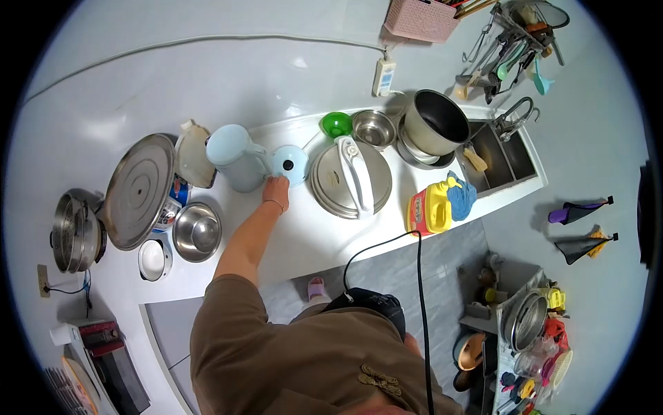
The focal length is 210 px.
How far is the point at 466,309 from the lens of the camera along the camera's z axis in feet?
4.558

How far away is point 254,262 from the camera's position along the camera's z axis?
408 mm

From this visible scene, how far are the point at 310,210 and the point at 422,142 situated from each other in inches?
17.14

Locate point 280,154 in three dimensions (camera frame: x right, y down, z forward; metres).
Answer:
(-0.178, -0.216, 0.726)

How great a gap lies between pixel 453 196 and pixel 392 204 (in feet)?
0.913

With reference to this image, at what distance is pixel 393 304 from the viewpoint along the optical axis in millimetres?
501

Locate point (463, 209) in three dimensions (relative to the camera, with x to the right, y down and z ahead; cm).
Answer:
(55.0, -2.0, 75.4)

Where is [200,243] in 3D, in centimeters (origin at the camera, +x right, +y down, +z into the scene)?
(-48.4, 10.8, 67.9)

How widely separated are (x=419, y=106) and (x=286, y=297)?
1.340 m

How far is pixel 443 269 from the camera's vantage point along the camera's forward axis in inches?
57.42

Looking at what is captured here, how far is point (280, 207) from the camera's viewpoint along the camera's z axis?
0.592m

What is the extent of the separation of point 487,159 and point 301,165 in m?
1.142

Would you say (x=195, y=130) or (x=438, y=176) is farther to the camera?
(x=438, y=176)

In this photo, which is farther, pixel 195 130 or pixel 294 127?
pixel 294 127

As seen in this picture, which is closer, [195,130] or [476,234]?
[195,130]

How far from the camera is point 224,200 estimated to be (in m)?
0.693

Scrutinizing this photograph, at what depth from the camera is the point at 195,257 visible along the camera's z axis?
0.605m

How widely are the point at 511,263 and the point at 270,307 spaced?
1.982 meters

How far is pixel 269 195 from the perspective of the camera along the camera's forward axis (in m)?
0.610

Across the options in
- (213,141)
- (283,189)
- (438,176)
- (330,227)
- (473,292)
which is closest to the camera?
(213,141)

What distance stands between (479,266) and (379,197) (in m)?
1.500

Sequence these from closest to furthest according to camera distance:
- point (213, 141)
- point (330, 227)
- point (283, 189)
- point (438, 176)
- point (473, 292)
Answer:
point (213, 141), point (283, 189), point (330, 227), point (438, 176), point (473, 292)

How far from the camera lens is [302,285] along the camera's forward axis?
138.2cm
